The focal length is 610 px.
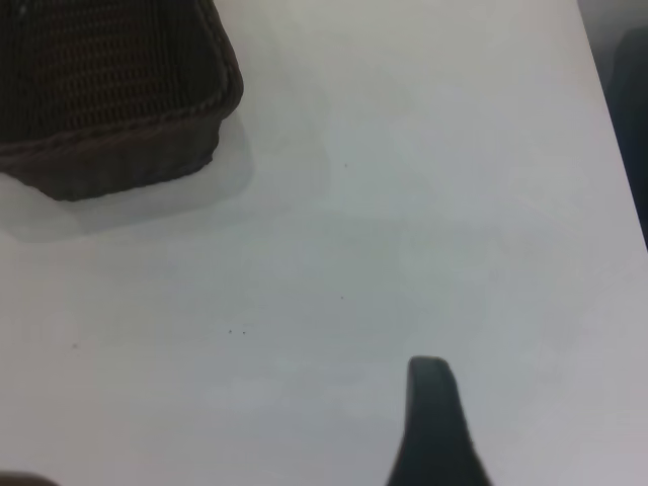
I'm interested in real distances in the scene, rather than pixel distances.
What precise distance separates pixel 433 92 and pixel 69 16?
337mm

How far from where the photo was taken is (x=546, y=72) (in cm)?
61.4

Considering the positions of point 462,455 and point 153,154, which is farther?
point 153,154

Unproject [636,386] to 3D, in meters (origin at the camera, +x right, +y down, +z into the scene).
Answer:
(0.232, 0.101, 0.454)

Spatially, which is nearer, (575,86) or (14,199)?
(14,199)

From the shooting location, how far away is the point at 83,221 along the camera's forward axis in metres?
0.488

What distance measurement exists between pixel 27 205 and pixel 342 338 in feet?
0.885

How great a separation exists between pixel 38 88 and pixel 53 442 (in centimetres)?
29.3

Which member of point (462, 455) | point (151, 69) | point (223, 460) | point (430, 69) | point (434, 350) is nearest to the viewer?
point (462, 455)

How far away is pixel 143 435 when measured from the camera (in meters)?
0.409

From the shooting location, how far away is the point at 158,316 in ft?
1.483

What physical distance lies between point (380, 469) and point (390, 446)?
0.67 inches

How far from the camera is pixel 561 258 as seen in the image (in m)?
0.505

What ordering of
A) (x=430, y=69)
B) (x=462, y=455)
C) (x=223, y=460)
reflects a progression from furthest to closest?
(x=430, y=69), (x=223, y=460), (x=462, y=455)

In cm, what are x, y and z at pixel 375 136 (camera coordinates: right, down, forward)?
(5.1, -10.1, 55.6)

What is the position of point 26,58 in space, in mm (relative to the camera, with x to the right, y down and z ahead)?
(-244, -160, 521)

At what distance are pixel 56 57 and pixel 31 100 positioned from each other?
45 mm

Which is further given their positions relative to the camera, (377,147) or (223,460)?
(377,147)

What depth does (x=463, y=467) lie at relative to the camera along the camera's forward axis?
87mm

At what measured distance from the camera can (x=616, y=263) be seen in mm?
506

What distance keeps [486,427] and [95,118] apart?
391 mm

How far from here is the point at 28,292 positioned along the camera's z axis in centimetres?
45.4

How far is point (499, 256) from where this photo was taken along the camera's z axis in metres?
0.501
